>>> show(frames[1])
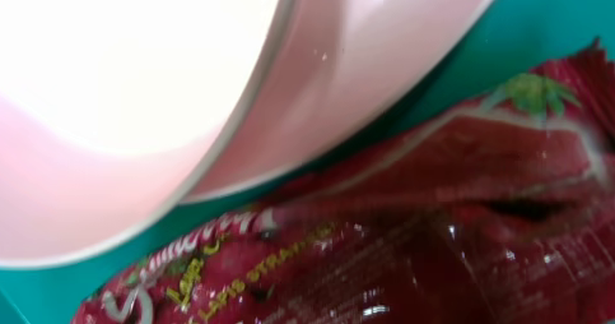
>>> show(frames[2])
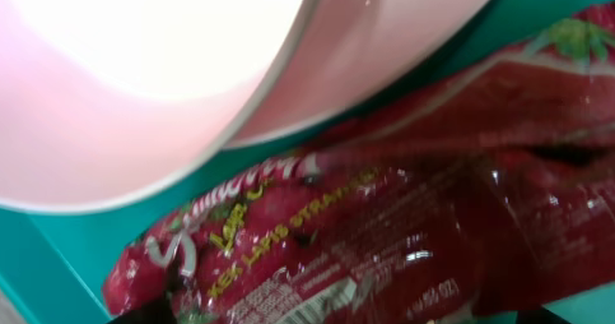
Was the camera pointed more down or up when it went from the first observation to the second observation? Down
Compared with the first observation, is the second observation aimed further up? No
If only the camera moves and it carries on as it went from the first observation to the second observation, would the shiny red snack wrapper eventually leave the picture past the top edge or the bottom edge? The top edge
